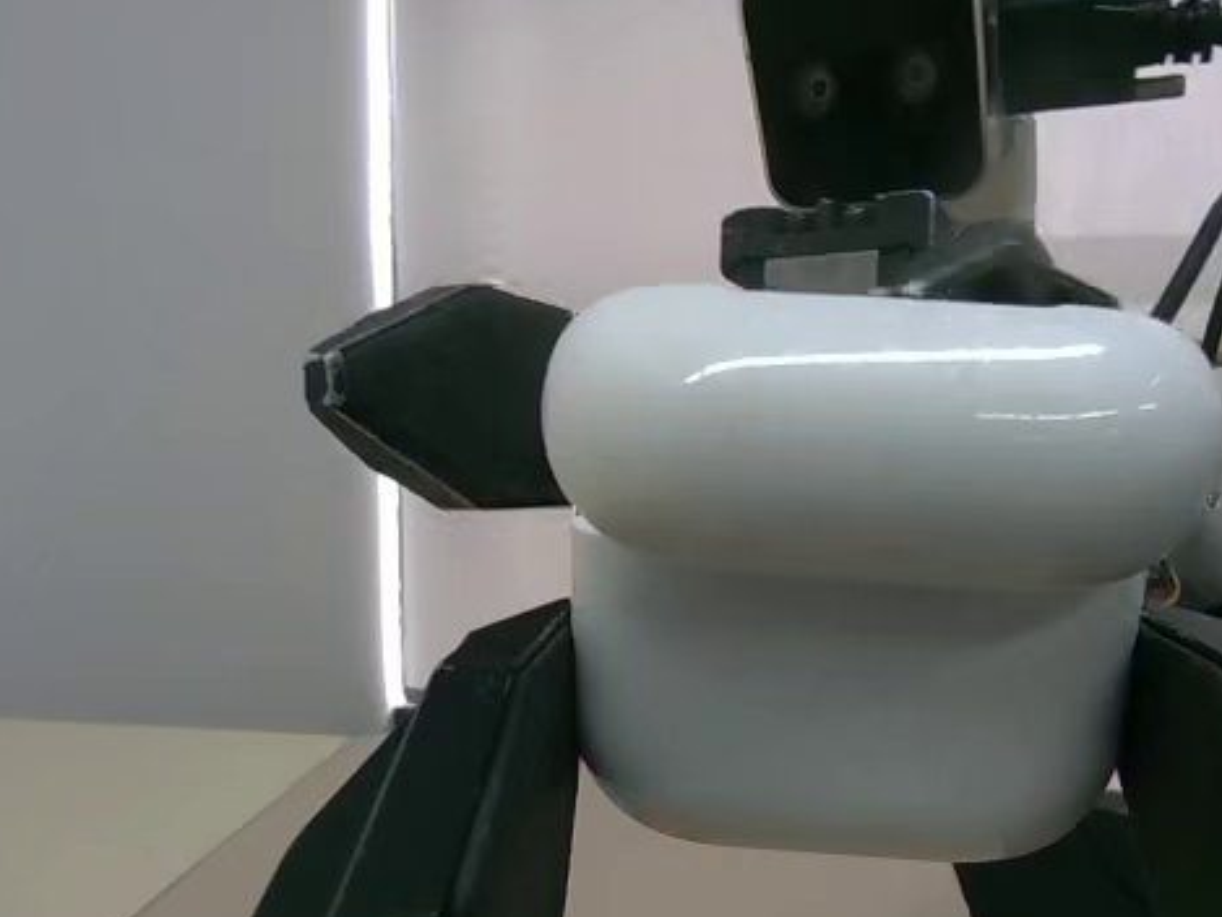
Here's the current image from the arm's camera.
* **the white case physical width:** 4.9 centimetres
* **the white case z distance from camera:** 8.7 centimetres
